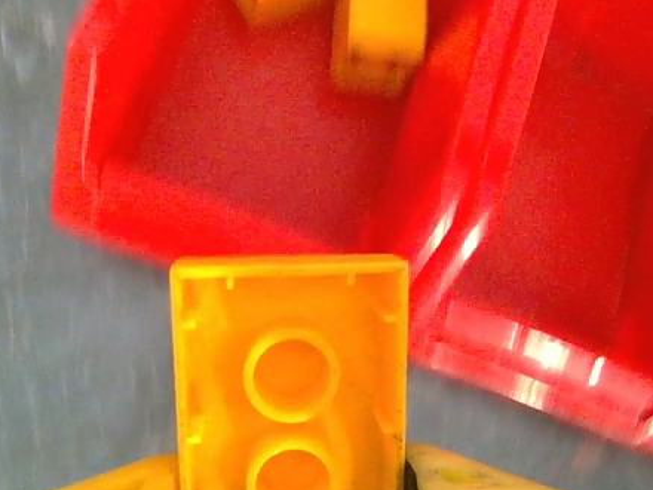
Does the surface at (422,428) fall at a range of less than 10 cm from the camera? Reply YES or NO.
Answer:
NO
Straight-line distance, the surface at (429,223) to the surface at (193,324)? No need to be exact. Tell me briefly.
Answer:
approx 11 cm
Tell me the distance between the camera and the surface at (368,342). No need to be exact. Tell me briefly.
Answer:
It's about 8 cm away.
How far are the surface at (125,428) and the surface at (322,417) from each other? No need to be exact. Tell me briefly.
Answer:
approx 16 cm
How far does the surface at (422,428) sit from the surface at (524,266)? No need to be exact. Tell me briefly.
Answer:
My estimate is 8 cm.
